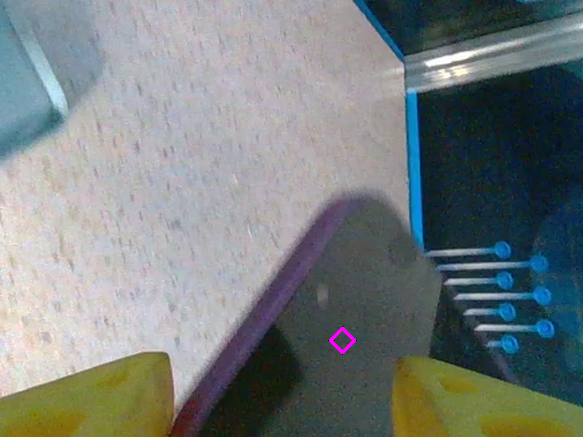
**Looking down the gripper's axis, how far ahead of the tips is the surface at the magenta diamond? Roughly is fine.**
13 mm

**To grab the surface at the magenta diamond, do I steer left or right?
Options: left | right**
right

